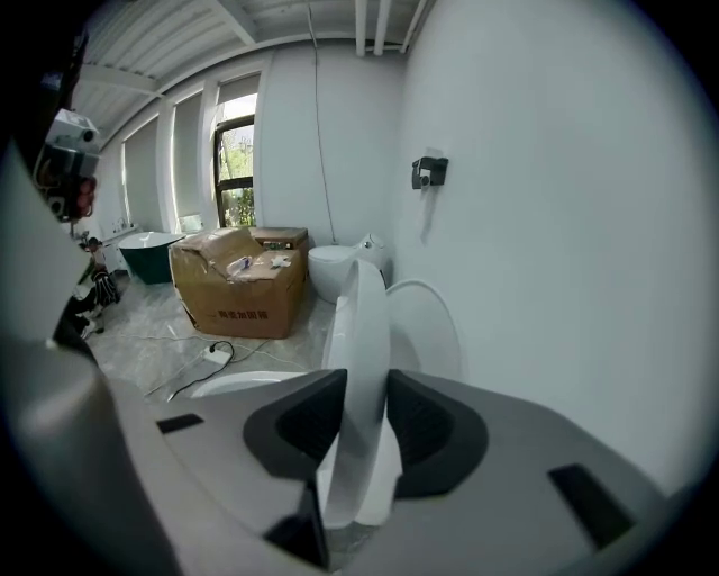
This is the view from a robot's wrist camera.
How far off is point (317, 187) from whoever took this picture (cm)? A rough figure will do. approximately 161 centimetres
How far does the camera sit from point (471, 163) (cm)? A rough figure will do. approximately 42 centimetres
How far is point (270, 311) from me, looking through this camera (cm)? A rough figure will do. approximately 97 centimetres
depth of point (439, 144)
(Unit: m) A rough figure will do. approximately 0.61 metres
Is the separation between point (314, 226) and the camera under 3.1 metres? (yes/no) yes
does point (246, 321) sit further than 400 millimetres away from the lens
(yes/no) yes
